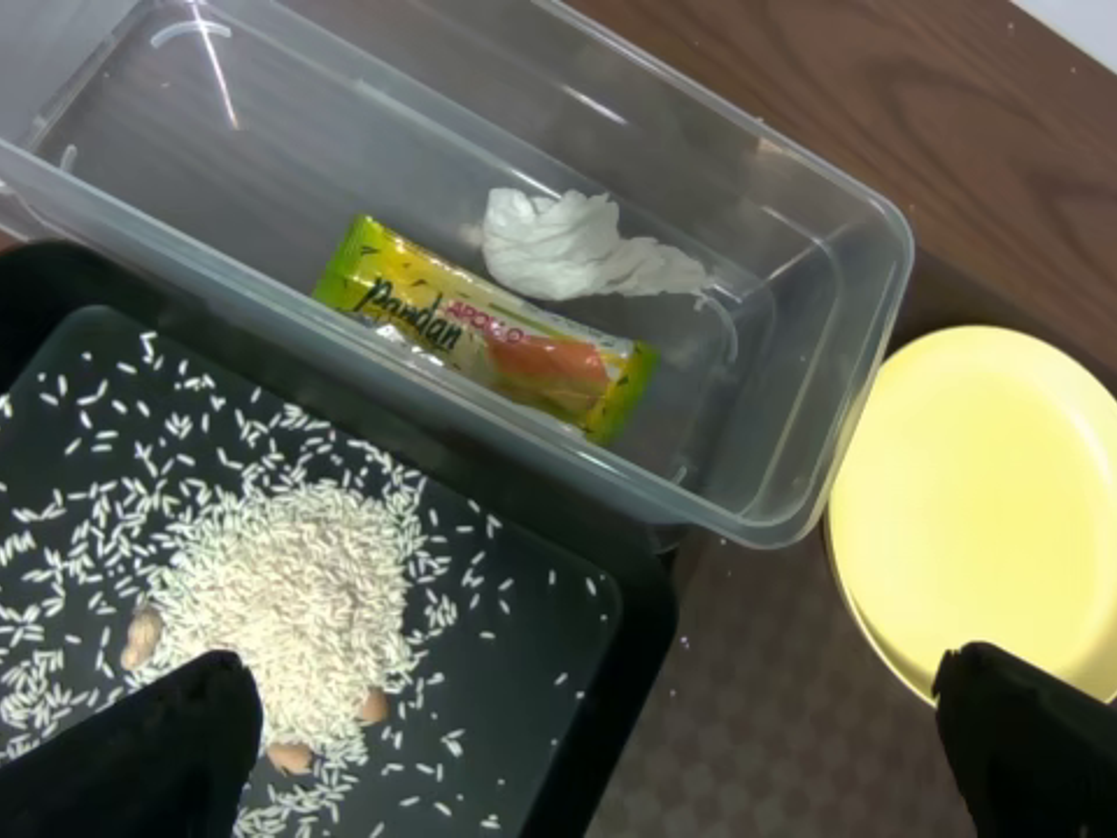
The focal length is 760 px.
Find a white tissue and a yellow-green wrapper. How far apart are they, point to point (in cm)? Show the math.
White tissue: pixel (557, 254), depth ≈ 30.3 cm
Yellow-green wrapper: pixel (573, 371), depth ≈ 31.0 cm
Gap in the image plane ≈ 4.7 cm
Depth gap = 31.0 - 30.3 = 0.7 cm
Straight-line distance = √(gap in the image plane² + depth gap²) = √(4.7² + 0.7²) = 4.8 cm
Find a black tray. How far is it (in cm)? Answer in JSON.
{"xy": [52, 303], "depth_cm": 28.0}
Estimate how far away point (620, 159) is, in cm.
30.6
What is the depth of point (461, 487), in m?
0.31
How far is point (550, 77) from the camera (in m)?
0.28
